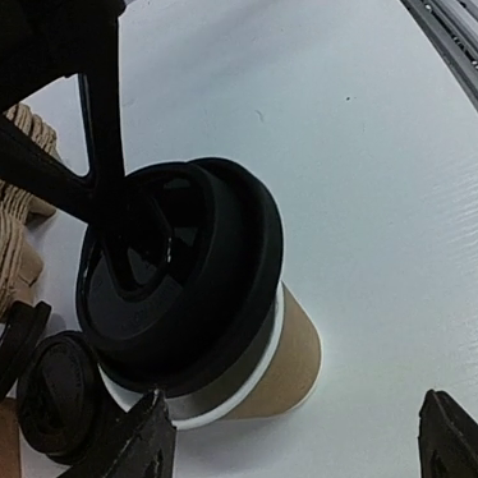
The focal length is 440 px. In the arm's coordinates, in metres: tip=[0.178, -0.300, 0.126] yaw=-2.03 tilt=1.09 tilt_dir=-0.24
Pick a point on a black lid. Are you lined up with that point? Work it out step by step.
Black lid: at (171, 336)
Spot straight below the gripper: (395, 434)
Offset right in the image ~ -0.038 m
Offset up in the image ~ 0.023 m
Image right, in the arm's axes = (cos(yaw), sin(yaw)) = (cos(-2.03), sin(-2.03)) = (-0.443, -0.896)
Image up, in the arm's axes = (-sin(yaw), cos(yaw)) = (0.896, -0.443)
Move = offset right * image right + offset up * image up = -0.038 * (-0.443, -0.896) + 0.023 * (0.896, -0.443) = (0.037, 0.024) m
New position = tip + move = (0.178, -0.300) + (0.037, 0.024) = (0.215, -0.276) m
Distance to move = sqrt(0.037**2 + 0.024**2) = 0.044 m
Lined up (within 0.02 m)? 0.044 >= 0.02, so no
